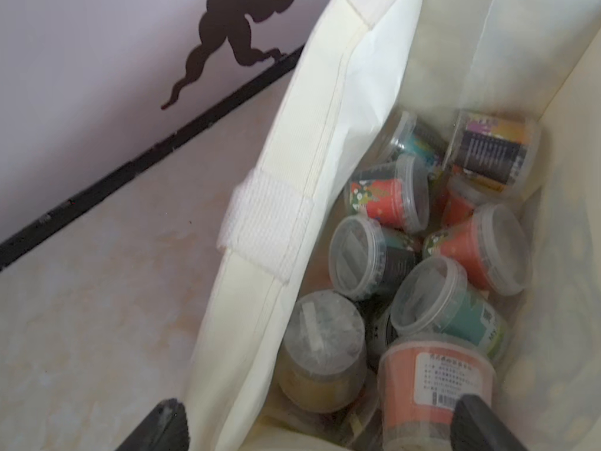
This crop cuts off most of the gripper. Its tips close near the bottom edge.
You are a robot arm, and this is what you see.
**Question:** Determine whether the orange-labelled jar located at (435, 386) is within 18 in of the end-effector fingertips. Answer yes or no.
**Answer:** Yes.

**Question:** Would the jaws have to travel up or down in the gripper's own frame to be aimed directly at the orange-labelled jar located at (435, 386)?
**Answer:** Down.

